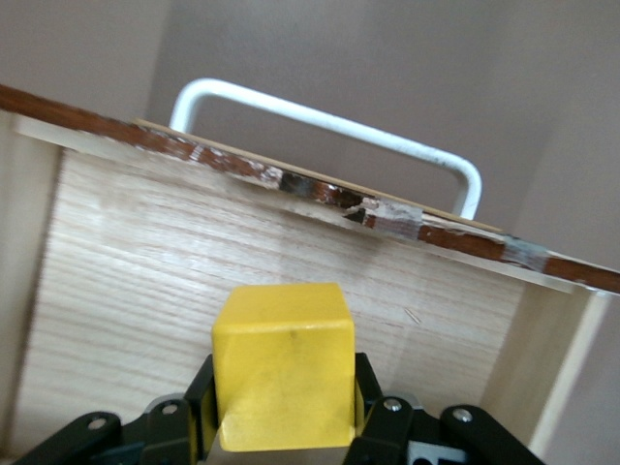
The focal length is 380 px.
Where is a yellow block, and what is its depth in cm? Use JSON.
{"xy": [283, 338], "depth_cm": 13.6}
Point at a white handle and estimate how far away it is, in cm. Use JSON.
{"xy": [201, 87], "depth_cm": 18.1}
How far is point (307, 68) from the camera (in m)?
0.32
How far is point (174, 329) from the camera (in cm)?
23.7
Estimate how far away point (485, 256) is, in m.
0.17
